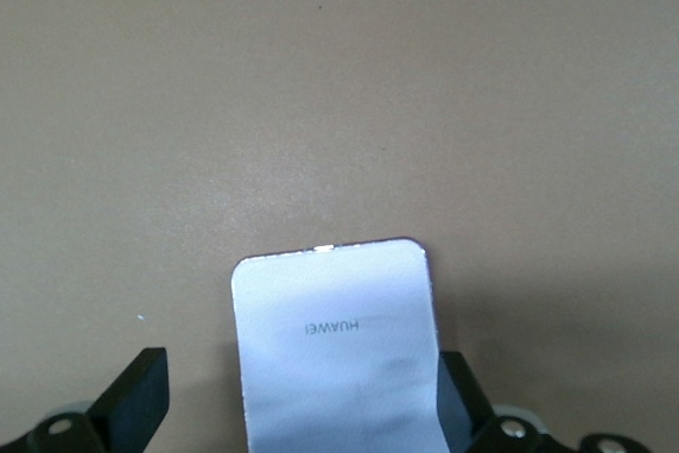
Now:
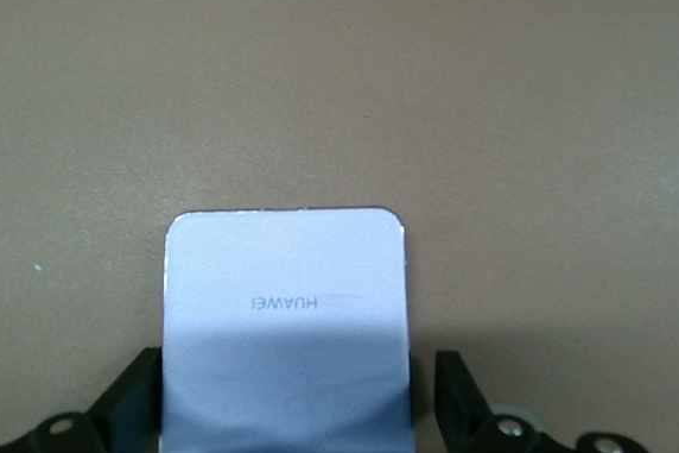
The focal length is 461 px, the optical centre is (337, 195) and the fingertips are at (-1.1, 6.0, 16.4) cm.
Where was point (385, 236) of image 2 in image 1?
[410, 263]
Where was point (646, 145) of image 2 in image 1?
[652, 127]
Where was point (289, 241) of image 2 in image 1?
[329, 276]
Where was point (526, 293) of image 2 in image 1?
[549, 285]
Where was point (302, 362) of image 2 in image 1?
[351, 375]
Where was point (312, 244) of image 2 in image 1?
[349, 275]
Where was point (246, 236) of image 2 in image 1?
[294, 274]
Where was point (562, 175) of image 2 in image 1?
[571, 172]
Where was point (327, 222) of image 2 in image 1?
[359, 257]
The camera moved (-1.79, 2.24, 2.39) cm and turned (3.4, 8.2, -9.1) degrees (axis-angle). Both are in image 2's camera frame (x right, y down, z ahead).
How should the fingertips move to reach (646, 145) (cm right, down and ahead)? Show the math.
In image 1: (652, 127)
Lens distortion: small
Without the rotation = (652, 127) rotated by (-3.4, -8.2, 9.1) degrees = (566, 200)
Disparity in x = 566 - 646 = -80 px
Pixels from centre = 566 - 337 = 229 px
Depth = (focal length × move right - pixels from centre × move ahead) / disparity = (461 × (-1.79) - 229 × 2.39) / (-80) = (-825.19 - 547.31) / (-80) = -1372.5 / (-80) = 17.2 cm
Right of the camera = (x - centre x) × depth / focal length = (646 - 337) × 17.2 / 461 = 11.5 cm
Down from the camera = (y - centre y) × depth / focal length = (145 - 195) × 17.2 / 461 = -1.9 cm
Offset = (right, down, depth) - fingertips = (11.5, -1.9, 17.2) - (-1.1, 6.0, 16.4) = (12.6, -7.9, 0.8) cm
Would the fingertips close on that exact spot? no
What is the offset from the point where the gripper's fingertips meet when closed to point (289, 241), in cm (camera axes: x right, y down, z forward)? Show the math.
In image 1: (329, 276)
Lens distortion: small
Without the rotation = (329, 276) rotated by (-3.4, -8.2, 9.1) degrees = (247, 298)
Disparity in y = 298 - 241 = 57 px
Pixels from centre = 298 - 195 = 103 px
Depth = (focal length × move down - pixels from centre × move ahead) / disparity = (461 × 2.24 - 103 × 2.39) / 57 = (1032.64 - 246.17) / 57 = 786.47 / 57 = 13.8 cm
Right of the camera = (x - centre x) × depth / focal length = (289 - 337) × 13.8 / 461 = -1.4 cm
Down from the camera = (y - centre y) × depth / focal length = (241 - 195) × 13.8 / 461 = 1.4 cm
Offset = (right, down, depth) - fingertips = (-1.4, 1.4, 13.8) - (-1.1, 6.0, 16.4) = (-0.3, -4.6, -2.6) cm
Would the fingertips close on that exact spot? no
